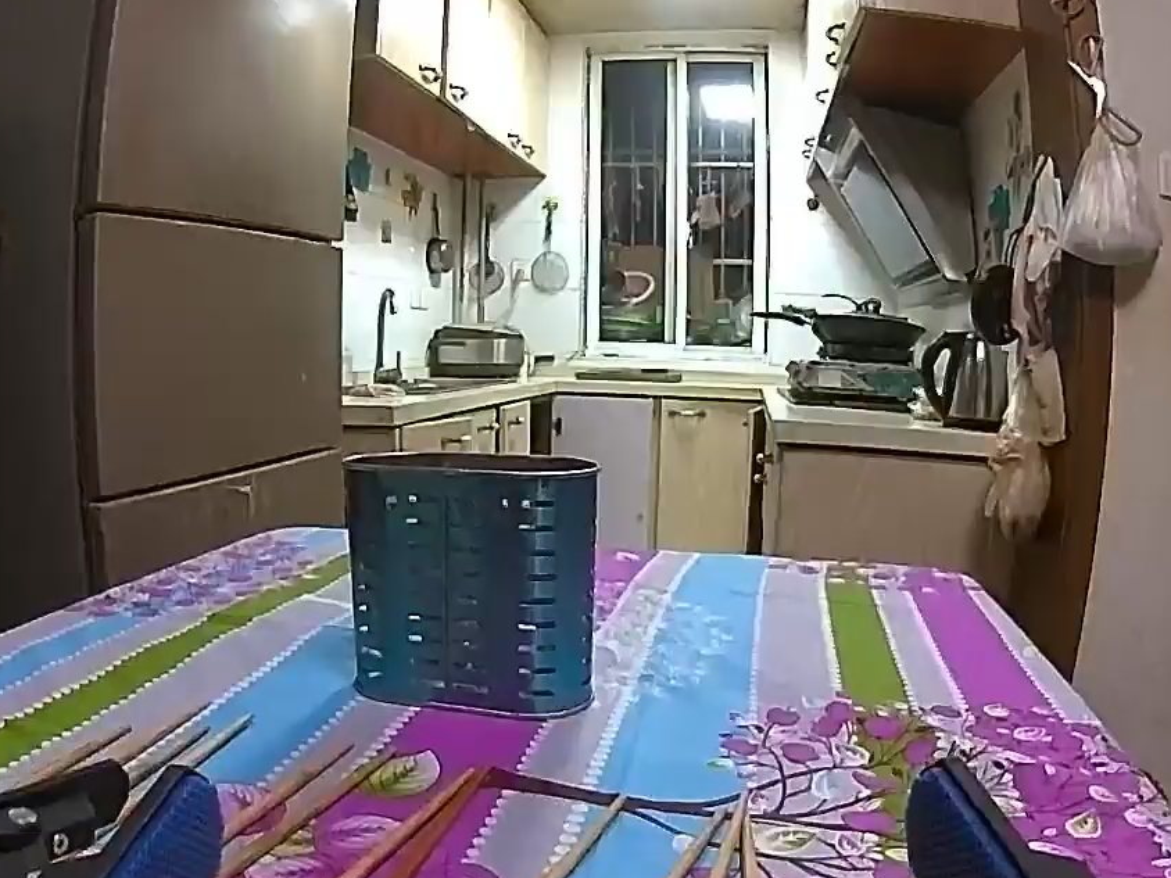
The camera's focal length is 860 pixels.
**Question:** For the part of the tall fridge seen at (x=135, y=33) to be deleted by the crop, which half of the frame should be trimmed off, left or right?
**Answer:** left

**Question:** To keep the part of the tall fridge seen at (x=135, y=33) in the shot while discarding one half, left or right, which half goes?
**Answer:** right

